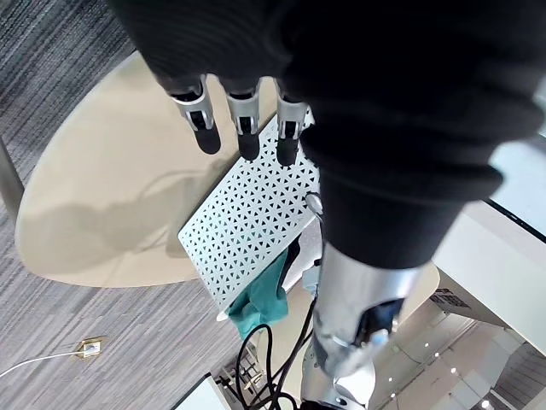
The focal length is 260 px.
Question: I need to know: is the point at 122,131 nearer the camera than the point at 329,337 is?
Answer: No

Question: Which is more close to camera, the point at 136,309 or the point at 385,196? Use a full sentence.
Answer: Between the point at 136,309 and the point at 385,196, the one that comes first in depth is the point at 385,196.

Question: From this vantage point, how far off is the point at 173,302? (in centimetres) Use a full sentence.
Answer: The point at 173,302 sits 132.3 cm from the camera.

